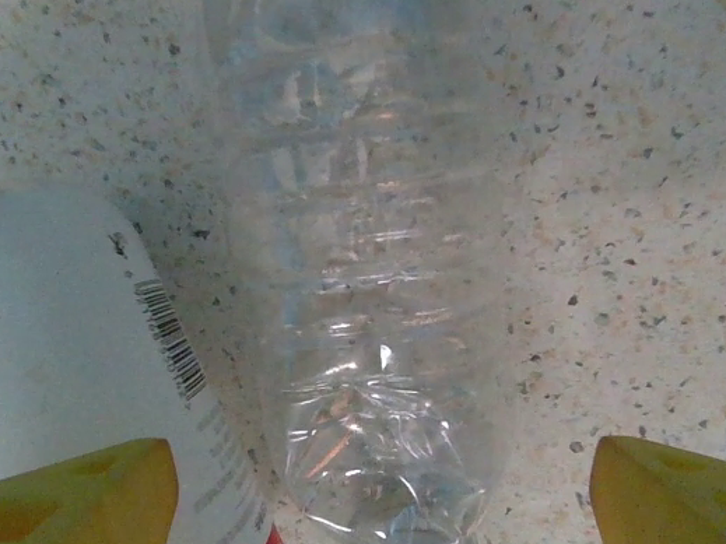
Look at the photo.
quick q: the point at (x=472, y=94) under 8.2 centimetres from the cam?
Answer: nope
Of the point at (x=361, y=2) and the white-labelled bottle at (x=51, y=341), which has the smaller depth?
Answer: the white-labelled bottle at (x=51, y=341)
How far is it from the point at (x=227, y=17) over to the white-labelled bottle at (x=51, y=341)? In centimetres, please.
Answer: about 9.5 centimetres
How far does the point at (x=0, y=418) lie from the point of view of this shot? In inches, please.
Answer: about 3.5 inches
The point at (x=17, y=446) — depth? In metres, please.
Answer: about 0.090 metres
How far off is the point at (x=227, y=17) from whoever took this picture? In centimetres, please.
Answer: about 14.4 centimetres
